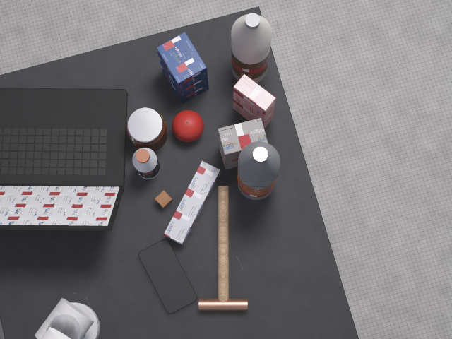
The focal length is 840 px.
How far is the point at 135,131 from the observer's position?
189.6 cm

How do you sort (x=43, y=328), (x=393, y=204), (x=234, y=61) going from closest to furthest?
1. (x=43, y=328)
2. (x=234, y=61)
3. (x=393, y=204)

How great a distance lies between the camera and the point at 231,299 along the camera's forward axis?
1908mm

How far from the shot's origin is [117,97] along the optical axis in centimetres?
200.1

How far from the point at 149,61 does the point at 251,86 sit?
0.327 meters

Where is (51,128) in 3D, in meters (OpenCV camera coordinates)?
(-0.412, -0.098, 1.988)

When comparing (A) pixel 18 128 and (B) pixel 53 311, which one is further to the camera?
(A) pixel 18 128

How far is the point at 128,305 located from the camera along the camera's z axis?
1.921 meters

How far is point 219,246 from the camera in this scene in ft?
6.309

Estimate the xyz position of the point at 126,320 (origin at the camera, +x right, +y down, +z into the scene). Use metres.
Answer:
(-0.228, 0.345, 1.914)

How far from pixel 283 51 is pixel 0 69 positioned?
93.9 centimetres

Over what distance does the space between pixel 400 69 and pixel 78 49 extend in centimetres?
106.5

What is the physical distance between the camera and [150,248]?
6.354 ft

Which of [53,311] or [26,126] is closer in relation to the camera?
[53,311]

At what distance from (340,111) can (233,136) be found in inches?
39.58

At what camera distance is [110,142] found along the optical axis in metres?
1.981

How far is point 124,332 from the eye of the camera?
1.909m
